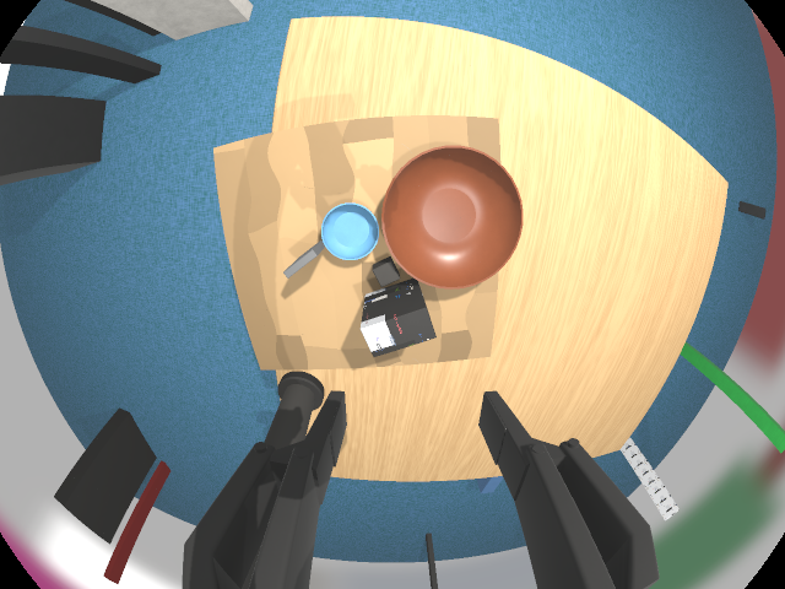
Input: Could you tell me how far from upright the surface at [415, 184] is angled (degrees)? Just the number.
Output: 57
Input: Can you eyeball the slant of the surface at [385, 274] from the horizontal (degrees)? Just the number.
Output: 0
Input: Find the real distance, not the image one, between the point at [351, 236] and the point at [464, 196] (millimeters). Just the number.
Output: 171
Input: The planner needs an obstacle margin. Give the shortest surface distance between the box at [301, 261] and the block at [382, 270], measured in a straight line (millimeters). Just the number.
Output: 73
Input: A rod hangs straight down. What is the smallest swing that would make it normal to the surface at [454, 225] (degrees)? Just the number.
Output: 0
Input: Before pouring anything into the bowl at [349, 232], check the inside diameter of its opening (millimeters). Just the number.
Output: 76
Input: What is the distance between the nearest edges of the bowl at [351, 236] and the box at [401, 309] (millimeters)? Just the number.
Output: 61
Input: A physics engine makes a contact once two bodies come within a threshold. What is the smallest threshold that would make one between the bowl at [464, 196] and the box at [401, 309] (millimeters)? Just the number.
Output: 8
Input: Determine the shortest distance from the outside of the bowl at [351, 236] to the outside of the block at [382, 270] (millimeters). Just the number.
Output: 21
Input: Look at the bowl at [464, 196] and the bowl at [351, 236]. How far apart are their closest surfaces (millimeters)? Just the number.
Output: 14
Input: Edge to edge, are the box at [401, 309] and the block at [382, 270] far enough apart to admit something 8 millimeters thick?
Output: yes
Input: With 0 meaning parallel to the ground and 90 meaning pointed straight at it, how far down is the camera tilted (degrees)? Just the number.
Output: 68
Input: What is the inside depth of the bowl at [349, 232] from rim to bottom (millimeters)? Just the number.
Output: 18
